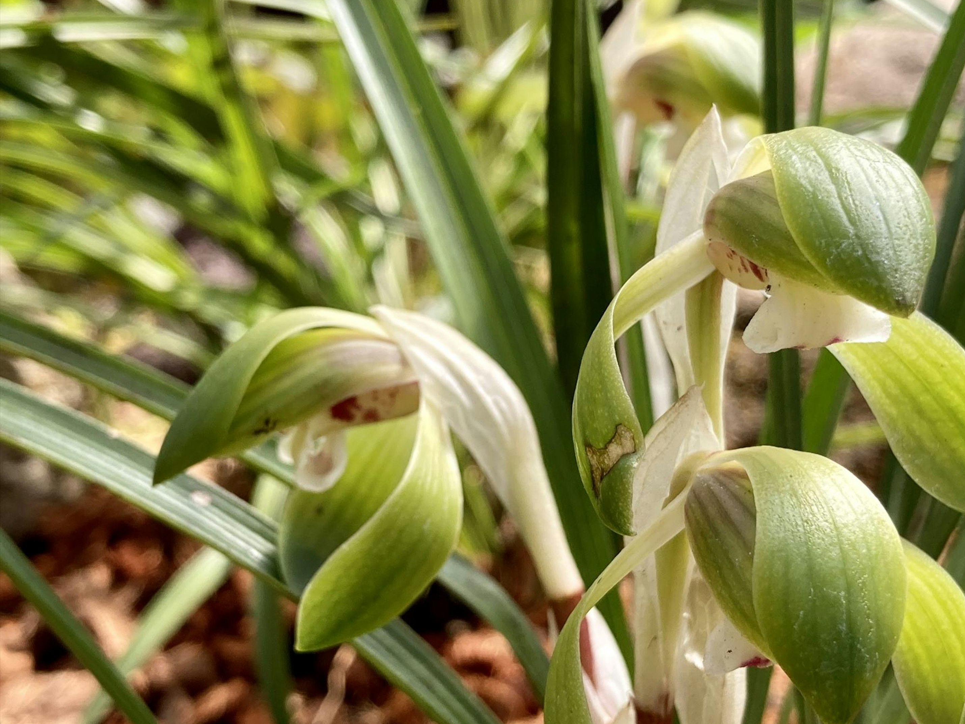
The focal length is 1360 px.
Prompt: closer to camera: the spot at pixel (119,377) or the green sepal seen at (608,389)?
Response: It's the green sepal seen at (608,389).

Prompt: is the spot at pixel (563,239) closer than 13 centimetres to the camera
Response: No.

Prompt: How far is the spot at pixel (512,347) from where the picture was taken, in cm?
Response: Maybe 22.0 centimetres.

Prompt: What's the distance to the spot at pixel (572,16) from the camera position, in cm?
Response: Looks like 19.6 centimetres.

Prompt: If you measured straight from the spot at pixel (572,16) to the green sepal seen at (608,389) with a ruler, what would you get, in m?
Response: approx 0.084 metres

